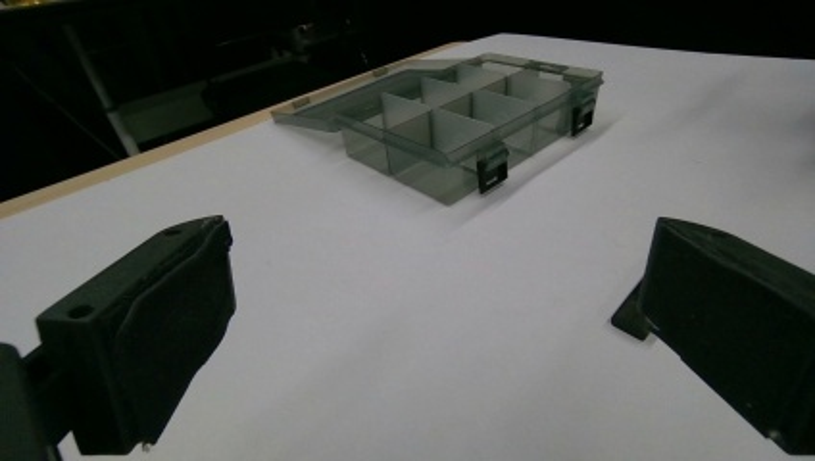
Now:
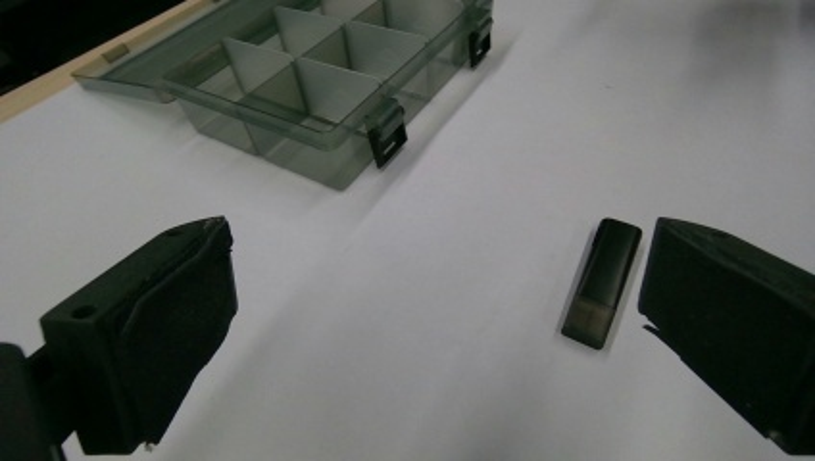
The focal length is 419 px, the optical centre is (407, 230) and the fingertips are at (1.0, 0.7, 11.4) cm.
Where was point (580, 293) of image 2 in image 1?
[633, 296]
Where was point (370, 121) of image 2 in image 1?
[480, 154]
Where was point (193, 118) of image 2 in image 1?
[348, 146]
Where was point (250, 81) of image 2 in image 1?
[394, 122]
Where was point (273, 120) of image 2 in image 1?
[409, 144]
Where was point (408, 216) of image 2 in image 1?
[497, 229]
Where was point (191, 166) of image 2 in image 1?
[335, 179]
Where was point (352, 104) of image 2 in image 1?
[468, 140]
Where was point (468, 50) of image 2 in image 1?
[570, 123]
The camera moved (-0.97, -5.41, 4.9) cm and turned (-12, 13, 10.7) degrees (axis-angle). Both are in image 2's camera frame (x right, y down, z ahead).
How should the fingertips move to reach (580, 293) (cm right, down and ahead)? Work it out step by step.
Match in image 1: (633, 296)
Lens distortion: small
Without the rotation = (633, 296) rotated by (12, -13, -10.7) degrees = (522, 175)
Disparity in y = 175 - 293 = -118 px
Pixels from centre = 175 - 230 = -55 px
Depth = (focal length * move down - pixels from centre * move ahead) / disparity = (419 * (-5.41) - (-55) * 4.9) / (-118) = (-2266.79 - (-269.5)) / (-118) = -1997.29 / (-118) = 16.9 cm
Right of the camera = (x - centre x) * depth / focal length = (580 - 407) * 16.9 / 419 = 7.0 cm
Down from the camera = (y - centre y) * depth / focal length = (293 - 230) * 16.9 / 419 = 2.5 cm
Offset = (right, down, depth) - fingertips = (7.0, 2.5, 16.9) - (1.0, 0.7, 11.4) = (6.0, 1.8, 5.5) cm
Between the fingers? no
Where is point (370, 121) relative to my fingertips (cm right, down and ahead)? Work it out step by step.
Match in image 1: (480, 154)
Lens distortion: small
Without the rotation = (480, 154) rotated by (12, -13, -10.7) degrees = (361, 56)
Disparity in y = 56 - 121 = -65 px
Pixels from centre = 56 - 230 = -174 px
Depth = (focal length * move down - pixels from centre * move ahead) / disparity = (419 * (-5.41) - (-174) * 4.9) / (-65) = (-2266.79 - (-852.6)) / (-65) = -1414.19 / (-65) = 21.8 cm
Right of the camera = (x - centre x) * depth / focal length = (370 - 407) * 21.8 / 419 = -1.9 cm
Down from the camera = (y - centre y) * depth / focal length = (121 - 230) * 21.8 / 419 = -5.7 cm
Offset = (right, down, depth) - fingertips = (-1.9, -5.7, 21.8) - (1.0, 0.7, 11.4) = (-2.9, -6.4, 10.4) cm
Between the fingers? no
